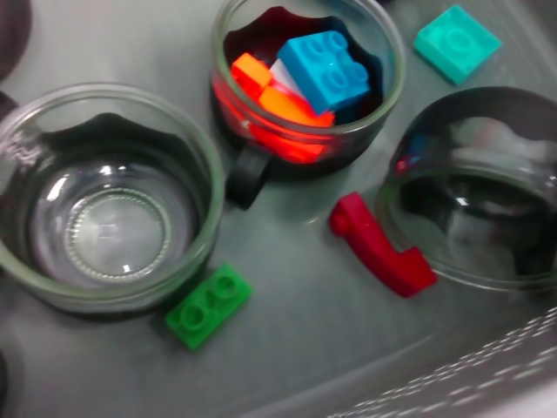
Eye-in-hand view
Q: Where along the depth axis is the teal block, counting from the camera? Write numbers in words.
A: twenty-seven centimetres
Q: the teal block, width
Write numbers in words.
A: three centimetres
